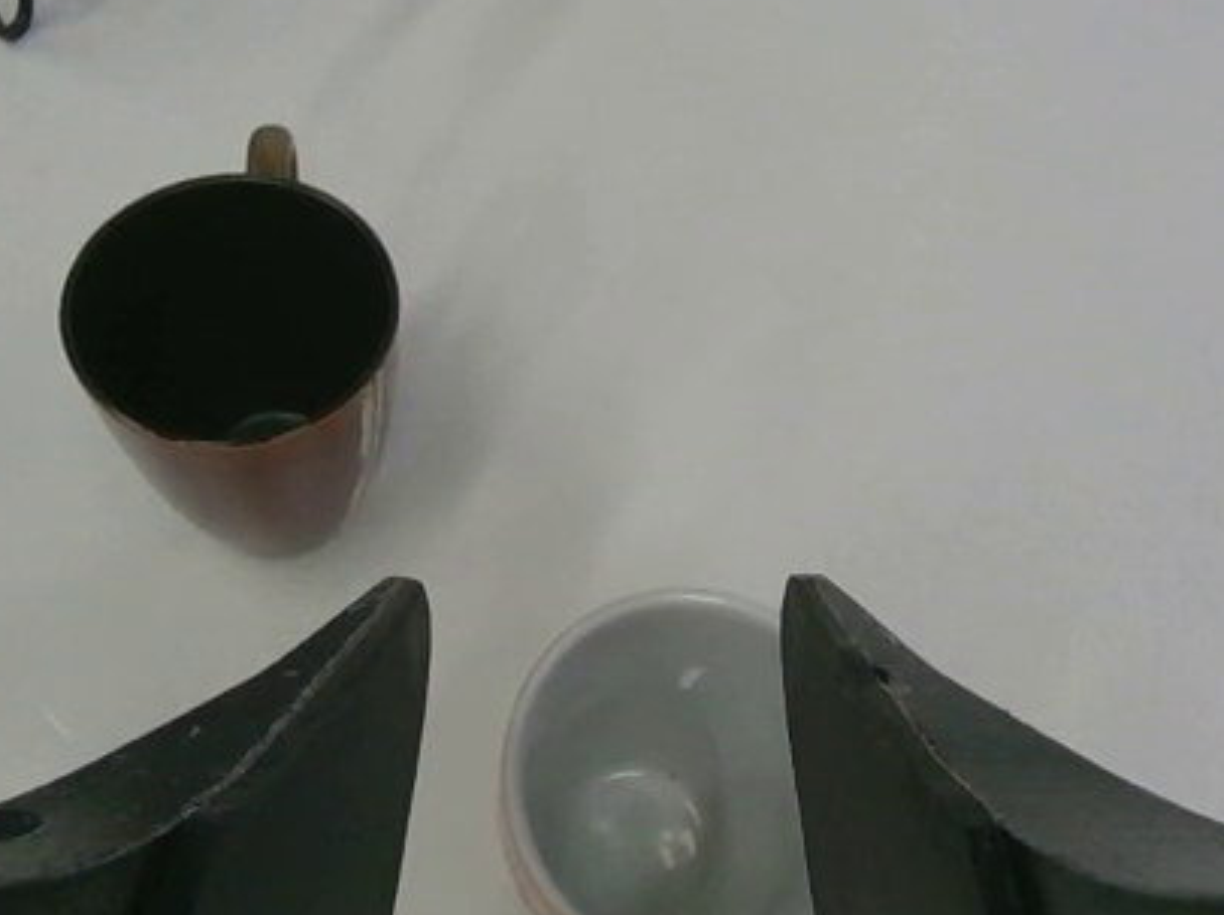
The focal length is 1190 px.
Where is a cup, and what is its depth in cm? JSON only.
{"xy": [651, 828], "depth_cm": 28.2}
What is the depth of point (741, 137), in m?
0.399
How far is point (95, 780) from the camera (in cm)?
8.4
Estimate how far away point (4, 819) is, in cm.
7.6
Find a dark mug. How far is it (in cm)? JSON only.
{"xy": [228, 315], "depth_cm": 27.9}
